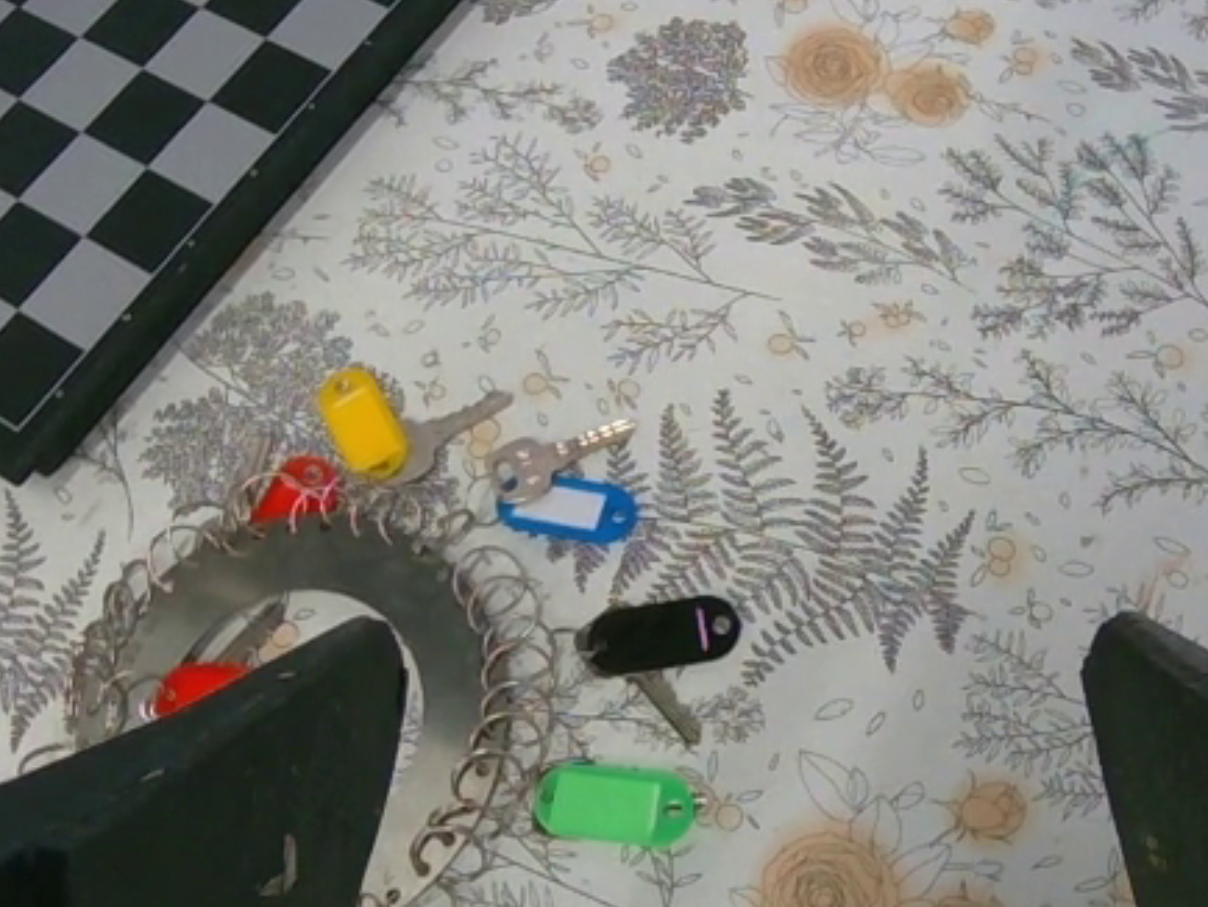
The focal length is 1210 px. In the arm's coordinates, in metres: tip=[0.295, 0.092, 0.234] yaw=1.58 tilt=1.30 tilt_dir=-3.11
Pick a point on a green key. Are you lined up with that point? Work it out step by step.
Green key: pixel (627, 805)
Where the gripper would land if lowered vertically: (812, 871)
Offset right in the picture: about -0.055 m
Offset up in the picture: about 0.020 m
Picture right, in the arm's axes = (cos(yaw), sin(yaw)) = (cos(1.58), sin(1.58)) = (-0.009, 1.000)
Picture up, in the arm's axes = (-sin(yaw), cos(yaw)) = (-1.000, -0.009)
Move = offset right * picture right + offset up * picture up = -0.055 * (-0.009, 1.000) + 0.020 * (-1.000, -0.009) = (-0.020, -0.055) m
Target = tip + move = (0.295, 0.092) + (-0.020, -0.055) = (0.275, 0.037) m
Length of the move = sqrt((-0.020)^2 + (-0.055)^2) = 0.059 m
Lined up (within 0.02 m)? 0.059 >= 0.02, so no
